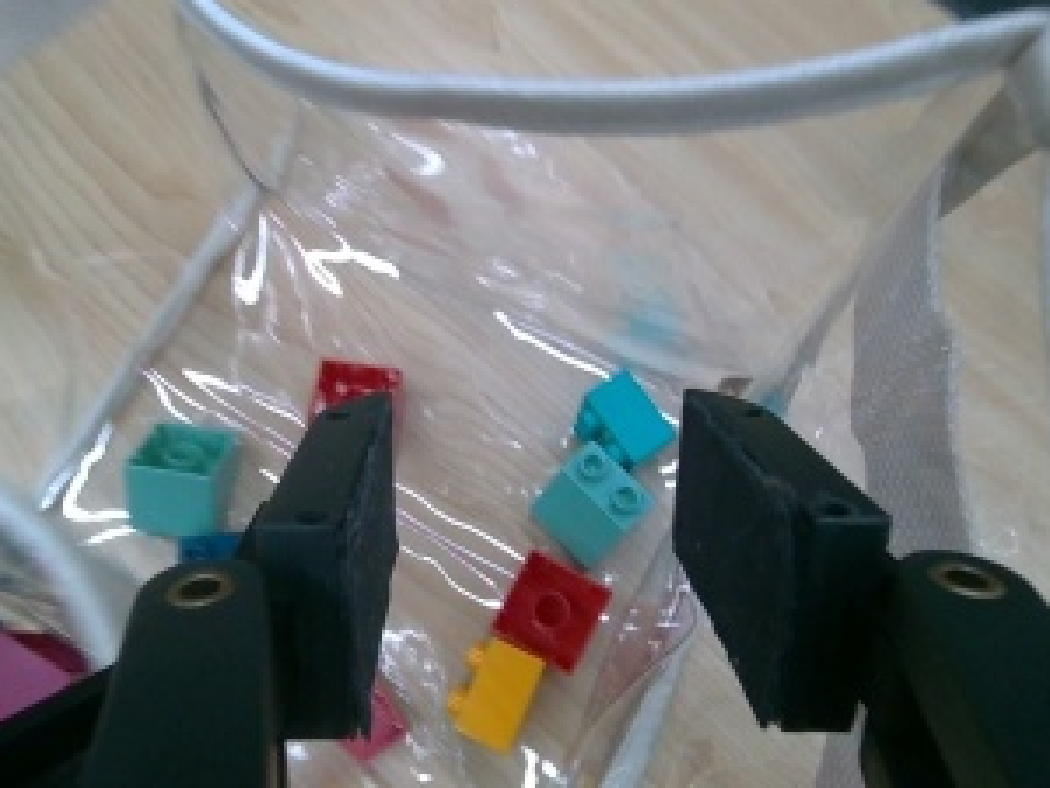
Prompt: Cropping away the upper part of the picture bit by bit, which of the teal brick near (x=593, y=506) or the yellow brick near (x=488, y=705) is the last to remain?
A) the yellow brick
B) the teal brick
Response: A)

Prompt: With y pointing up, when moving the mouse from the yellow brick near (x=488, y=705) to the teal brick near (x=593, y=506), is the vertical offset negative or positive?
A) positive
B) negative
Response: A)

